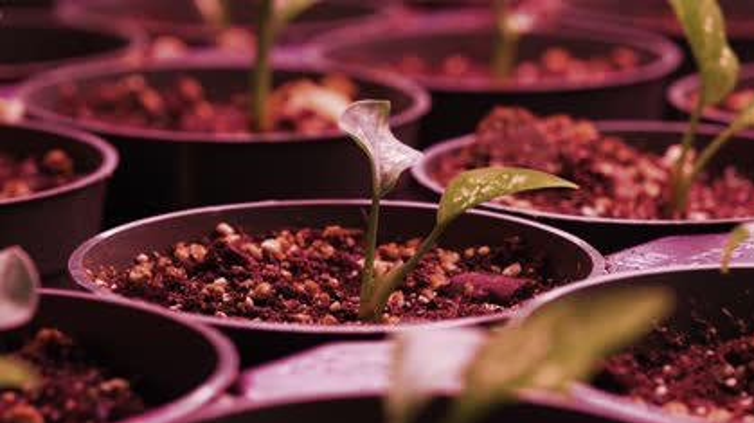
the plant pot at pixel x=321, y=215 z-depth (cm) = 58.8
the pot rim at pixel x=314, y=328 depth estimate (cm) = 48.5
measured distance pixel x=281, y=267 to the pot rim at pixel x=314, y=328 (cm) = 8.6
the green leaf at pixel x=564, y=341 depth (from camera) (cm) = 39.8
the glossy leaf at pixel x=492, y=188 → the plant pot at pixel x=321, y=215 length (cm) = 8.2
